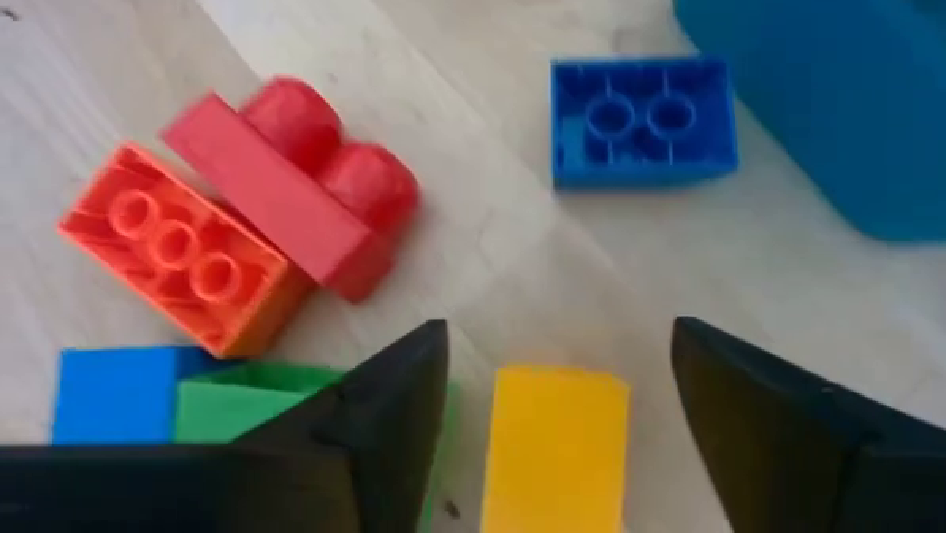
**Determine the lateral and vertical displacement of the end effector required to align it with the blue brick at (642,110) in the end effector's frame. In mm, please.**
28mm right, 42mm up.

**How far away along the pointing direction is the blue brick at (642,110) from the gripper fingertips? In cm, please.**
About 5.7cm.

